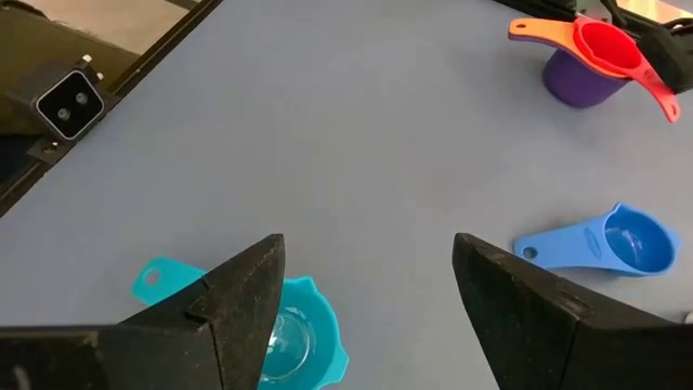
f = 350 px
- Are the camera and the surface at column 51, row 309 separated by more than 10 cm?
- Yes
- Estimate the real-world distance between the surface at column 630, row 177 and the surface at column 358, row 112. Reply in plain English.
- Roughly 29.9 cm.
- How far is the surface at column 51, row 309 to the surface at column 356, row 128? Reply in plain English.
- Roughly 27.8 cm in a straight line.
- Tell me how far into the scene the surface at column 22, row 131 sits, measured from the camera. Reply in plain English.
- It's 29.0 cm away.
